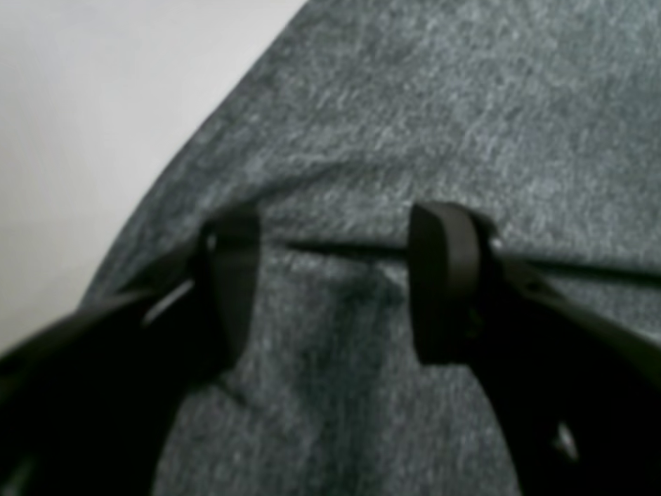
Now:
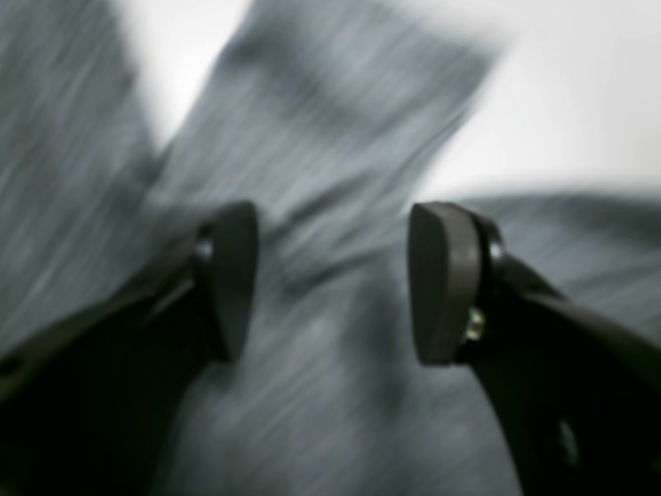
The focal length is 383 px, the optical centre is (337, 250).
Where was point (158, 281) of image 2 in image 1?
on the gripper
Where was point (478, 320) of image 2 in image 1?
on the gripper
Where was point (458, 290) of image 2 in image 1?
on the gripper
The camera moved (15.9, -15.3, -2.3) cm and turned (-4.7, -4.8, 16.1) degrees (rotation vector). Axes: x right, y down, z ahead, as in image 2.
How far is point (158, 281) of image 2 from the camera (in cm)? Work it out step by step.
Match in image 1: it moves with the camera, so can't triangulate
Depth: about 7.6 cm
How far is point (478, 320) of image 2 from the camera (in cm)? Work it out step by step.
Match in image 1: it moves with the camera, so can't triangulate
Depth: about 8.5 cm
